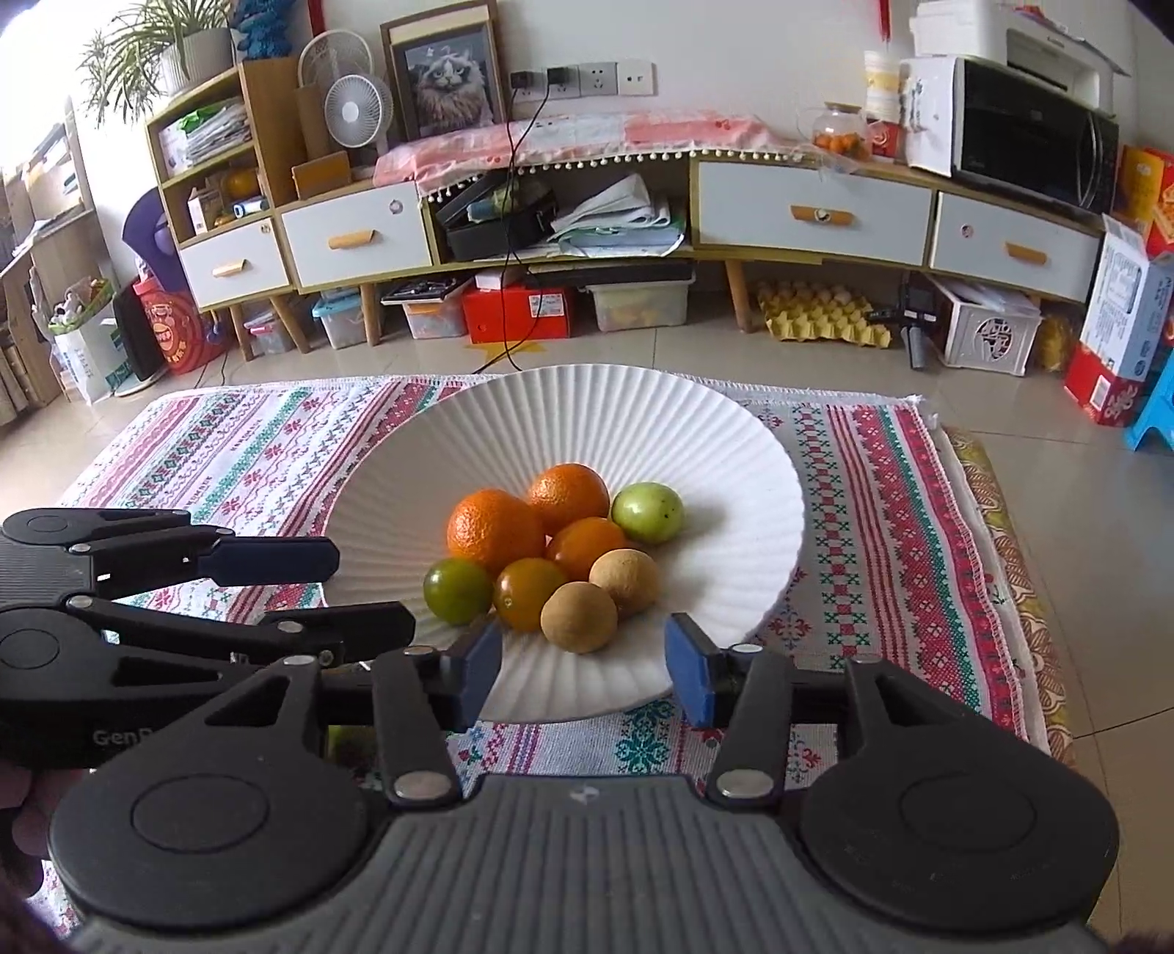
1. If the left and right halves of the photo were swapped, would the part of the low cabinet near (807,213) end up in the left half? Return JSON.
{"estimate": "yes"}
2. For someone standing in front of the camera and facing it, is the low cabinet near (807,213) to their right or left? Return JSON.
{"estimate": "left"}
